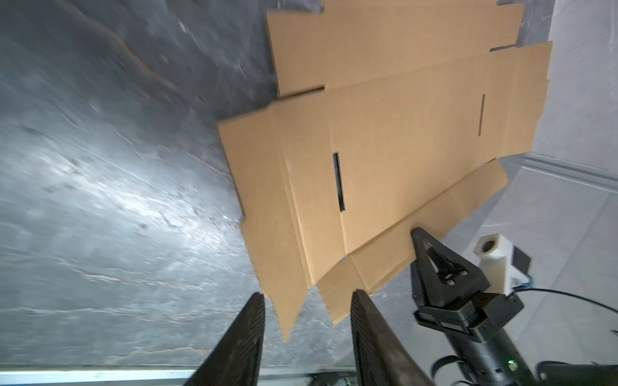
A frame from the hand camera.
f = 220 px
Operator: Could you estimate how far the point at (x=529, y=53) is from the camera (centimetres)? Number only.
Robot: 32.6
Operator: Could you estimate how far the point at (x=90, y=215) is from the camera (centimetres)? Number only.
Robot: 12.6
Operator: Could you estimate how far the point at (x=356, y=83) is from the camera (centimetres)? Number only.
Robot: 18.4
Operator: Could you estimate how far the point at (x=102, y=130) is from the camera (centimetres)? Number only.
Robot: 11.6
Operator: Could you estimate how far the point at (x=520, y=265) is from the camera (centimetres)? Number only.
Robot: 24.6
Operator: Could you estimate how far the point at (x=547, y=242) is from the camera (centimetres)? Number only.
Robot: 58.0
